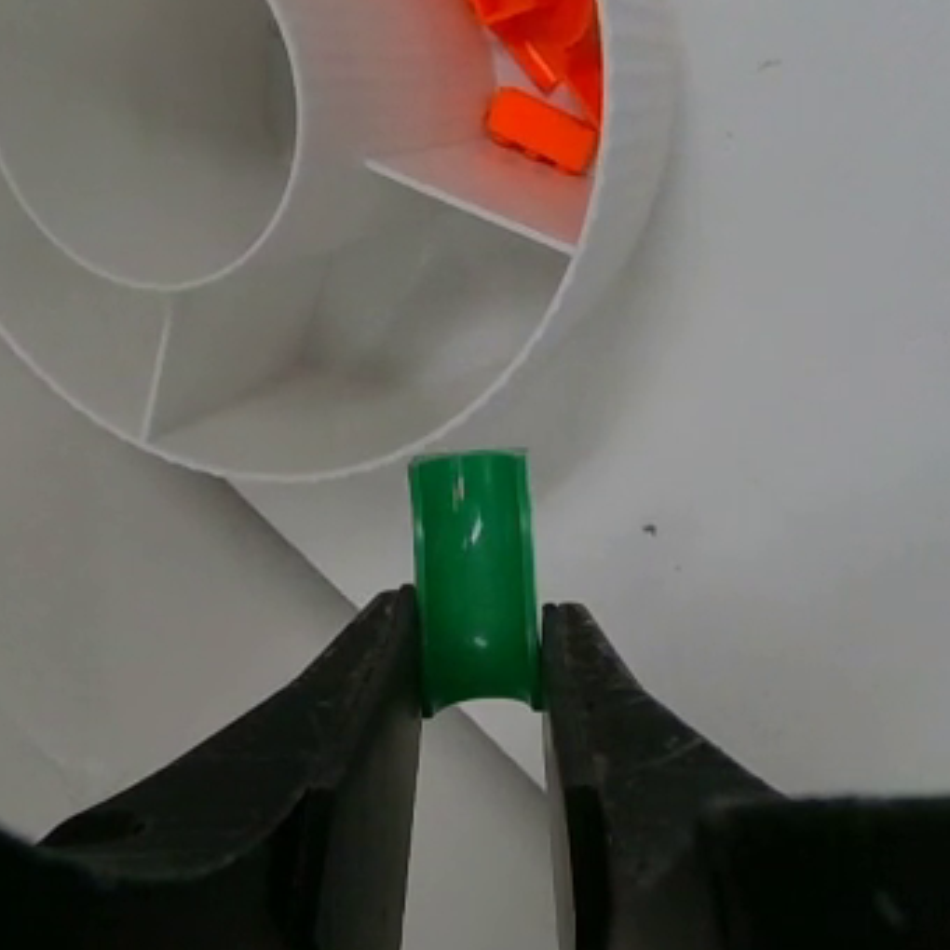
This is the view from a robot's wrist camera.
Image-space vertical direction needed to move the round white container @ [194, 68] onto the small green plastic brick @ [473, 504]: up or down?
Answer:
Down
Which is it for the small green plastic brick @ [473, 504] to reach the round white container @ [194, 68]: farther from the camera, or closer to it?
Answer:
Farther
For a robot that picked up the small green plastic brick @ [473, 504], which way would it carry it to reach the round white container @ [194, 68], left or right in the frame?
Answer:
Left
